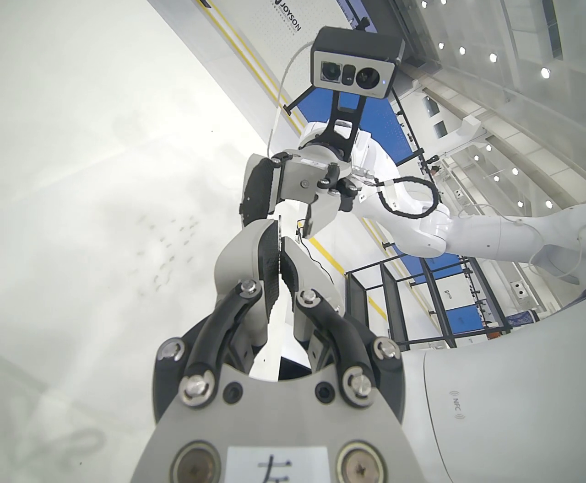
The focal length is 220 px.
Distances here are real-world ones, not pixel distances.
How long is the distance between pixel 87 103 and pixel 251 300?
1.015 ft

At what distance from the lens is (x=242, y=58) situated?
236.1cm

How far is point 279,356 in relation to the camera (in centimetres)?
34.3

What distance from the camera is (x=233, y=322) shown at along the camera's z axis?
81 mm

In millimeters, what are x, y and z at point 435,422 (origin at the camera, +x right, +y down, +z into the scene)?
(226, 274, 306)

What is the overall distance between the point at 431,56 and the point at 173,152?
794.0 cm

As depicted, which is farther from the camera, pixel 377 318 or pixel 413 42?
pixel 413 42

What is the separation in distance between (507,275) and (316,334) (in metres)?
5.84

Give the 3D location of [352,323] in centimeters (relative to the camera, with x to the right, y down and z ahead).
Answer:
(2.6, 3.2, 8.5)

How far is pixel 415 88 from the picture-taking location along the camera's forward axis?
206.17 inches

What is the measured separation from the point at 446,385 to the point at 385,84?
426mm

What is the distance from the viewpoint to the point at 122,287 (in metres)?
0.20

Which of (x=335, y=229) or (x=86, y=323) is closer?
(x=86, y=323)

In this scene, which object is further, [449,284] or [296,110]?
[449,284]

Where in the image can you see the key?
(279, 229)

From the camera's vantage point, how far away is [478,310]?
143.97 inches

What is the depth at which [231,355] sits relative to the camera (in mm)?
76

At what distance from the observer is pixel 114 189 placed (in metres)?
0.22
